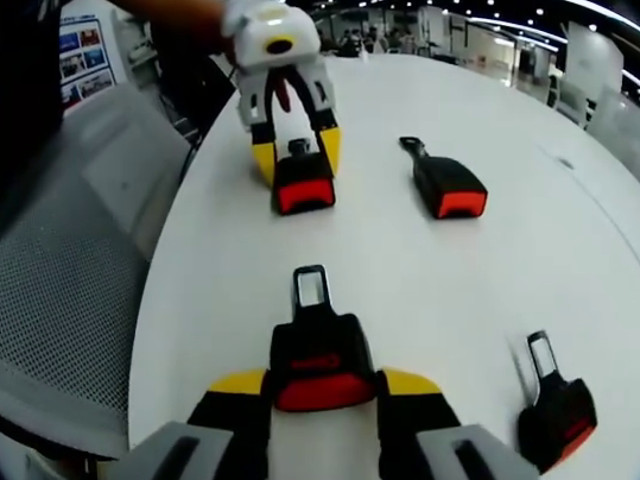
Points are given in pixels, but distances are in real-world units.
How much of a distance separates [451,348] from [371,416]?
6.0 cm

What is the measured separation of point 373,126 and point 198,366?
35.4 centimetres

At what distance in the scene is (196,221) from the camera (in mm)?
227

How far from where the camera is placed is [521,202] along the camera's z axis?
0.652 feet

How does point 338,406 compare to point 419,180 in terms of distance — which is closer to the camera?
point 338,406

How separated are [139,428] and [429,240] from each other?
24.8cm

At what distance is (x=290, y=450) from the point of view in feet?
0.304

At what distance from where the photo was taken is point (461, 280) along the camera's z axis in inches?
5.91

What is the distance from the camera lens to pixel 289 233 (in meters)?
0.199

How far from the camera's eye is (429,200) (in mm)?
194

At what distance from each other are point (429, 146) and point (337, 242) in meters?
0.198

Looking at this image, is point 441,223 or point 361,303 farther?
point 441,223

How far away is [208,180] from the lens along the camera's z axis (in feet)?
0.925

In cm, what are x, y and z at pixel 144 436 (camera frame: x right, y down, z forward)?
(-11.3, 12.3, 9.1)

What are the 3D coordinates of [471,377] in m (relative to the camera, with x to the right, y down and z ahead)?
(0.087, 0.075, 0.106)

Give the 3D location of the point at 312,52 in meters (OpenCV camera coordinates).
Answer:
(-0.005, -0.176, 0.186)

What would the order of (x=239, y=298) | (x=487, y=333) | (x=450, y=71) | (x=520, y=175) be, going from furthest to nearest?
(x=450, y=71) > (x=520, y=175) > (x=239, y=298) > (x=487, y=333)

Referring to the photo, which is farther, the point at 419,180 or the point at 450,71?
the point at 450,71

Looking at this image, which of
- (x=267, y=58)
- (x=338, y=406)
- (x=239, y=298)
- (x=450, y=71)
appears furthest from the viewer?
(x=450, y=71)

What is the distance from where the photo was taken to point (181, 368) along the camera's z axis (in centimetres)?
12.7

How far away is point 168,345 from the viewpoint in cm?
13.9

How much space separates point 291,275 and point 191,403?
0.358ft

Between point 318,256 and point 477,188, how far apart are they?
0.456 feet
